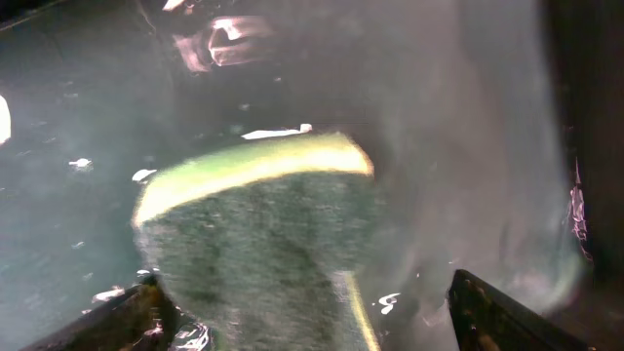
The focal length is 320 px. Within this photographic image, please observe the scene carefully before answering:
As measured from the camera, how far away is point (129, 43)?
0.076 metres

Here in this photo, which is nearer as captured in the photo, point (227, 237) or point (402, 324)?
point (227, 237)

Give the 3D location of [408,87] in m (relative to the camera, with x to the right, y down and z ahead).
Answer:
(0.028, -0.027, 0.094)

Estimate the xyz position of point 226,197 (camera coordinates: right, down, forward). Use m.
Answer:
(-0.021, 0.005, 0.078)

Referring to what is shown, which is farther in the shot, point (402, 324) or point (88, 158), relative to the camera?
point (402, 324)

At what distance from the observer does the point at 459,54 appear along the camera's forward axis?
95 mm

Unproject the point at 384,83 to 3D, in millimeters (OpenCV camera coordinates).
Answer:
(21, -27, 92)

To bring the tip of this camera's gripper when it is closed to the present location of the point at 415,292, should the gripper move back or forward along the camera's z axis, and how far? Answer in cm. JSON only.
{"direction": "forward", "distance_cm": 2.0}

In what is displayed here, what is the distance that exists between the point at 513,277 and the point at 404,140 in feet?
0.251

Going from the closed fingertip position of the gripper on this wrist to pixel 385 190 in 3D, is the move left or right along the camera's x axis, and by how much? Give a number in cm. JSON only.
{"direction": "right", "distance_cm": 2.4}

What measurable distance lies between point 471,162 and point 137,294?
10.6 cm

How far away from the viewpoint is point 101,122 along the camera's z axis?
7.8cm

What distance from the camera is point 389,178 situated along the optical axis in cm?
10.1

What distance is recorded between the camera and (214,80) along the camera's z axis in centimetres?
8.2

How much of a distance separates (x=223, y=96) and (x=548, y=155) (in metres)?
0.112

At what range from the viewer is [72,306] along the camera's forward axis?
0.291 ft

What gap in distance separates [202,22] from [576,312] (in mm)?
174

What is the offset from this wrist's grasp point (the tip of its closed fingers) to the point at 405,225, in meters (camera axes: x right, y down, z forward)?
(0.032, -0.017, 0.011)

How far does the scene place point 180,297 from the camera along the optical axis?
0.087 metres

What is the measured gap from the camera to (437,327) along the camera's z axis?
12.2cm

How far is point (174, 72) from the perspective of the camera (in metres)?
0.079

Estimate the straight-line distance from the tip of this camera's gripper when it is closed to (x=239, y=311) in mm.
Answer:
21

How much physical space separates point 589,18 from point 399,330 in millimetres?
117

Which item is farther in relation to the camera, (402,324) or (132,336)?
(402,324)

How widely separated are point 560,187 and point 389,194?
0.226 ft
